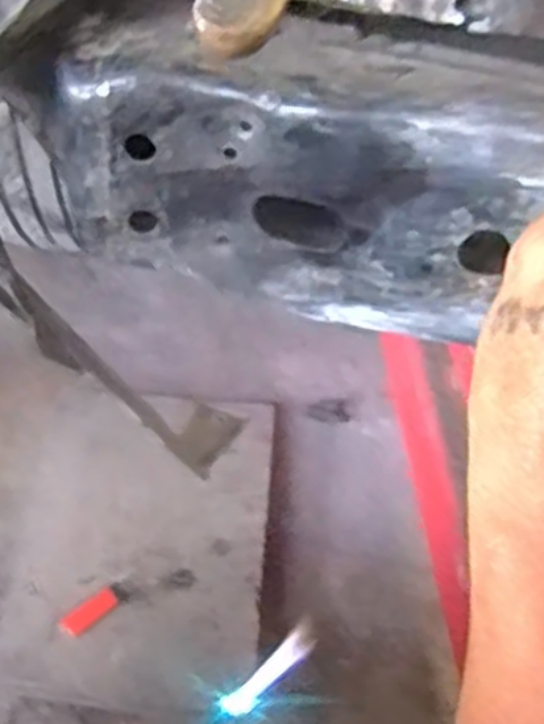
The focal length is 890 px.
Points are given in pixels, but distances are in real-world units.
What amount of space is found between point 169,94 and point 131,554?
0.657 metres

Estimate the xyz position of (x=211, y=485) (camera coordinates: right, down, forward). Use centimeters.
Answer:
(-7.1, 14.5, 104.1)

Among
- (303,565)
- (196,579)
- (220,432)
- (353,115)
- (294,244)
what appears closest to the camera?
(353,115)

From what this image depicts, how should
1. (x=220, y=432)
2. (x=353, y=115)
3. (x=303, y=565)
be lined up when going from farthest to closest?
1. (x=303, y=565)
2. (x=220, y=432)
3. (x=353, y=115)

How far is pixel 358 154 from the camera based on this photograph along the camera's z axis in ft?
1.290

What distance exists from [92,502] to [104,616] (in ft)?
0.555

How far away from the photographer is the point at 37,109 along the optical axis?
469 millimetres

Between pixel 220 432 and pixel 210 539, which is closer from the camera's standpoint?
pixel 220 432

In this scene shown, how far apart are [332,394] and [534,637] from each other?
0.946 meters

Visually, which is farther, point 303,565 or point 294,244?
point 303,565

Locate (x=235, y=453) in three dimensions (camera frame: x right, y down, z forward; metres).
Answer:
(-0.045, 0.111, 1.079)

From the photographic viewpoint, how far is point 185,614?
2.993ft

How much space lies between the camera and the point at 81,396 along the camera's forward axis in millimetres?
1183

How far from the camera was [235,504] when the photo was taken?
102.6 centimetres

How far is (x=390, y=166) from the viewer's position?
15.46 inches

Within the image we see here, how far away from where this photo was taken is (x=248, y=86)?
1.295 feet

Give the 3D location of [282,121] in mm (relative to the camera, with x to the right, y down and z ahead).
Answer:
(3, -98, 392)

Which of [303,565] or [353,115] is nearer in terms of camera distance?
[353,115]

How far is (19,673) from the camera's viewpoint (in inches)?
34.14

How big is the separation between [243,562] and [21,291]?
1.776ft

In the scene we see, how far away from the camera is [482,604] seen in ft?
0.845

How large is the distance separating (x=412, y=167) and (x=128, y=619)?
0.657 metres

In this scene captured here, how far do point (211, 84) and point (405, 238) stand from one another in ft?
0.348
